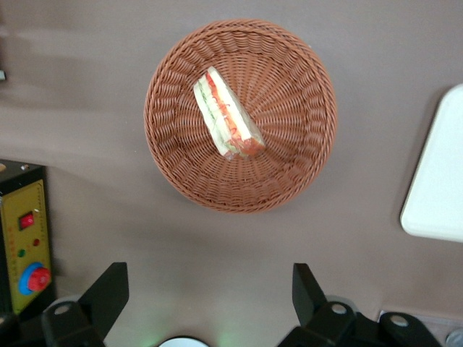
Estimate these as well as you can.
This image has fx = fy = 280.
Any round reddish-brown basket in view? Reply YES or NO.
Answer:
YES
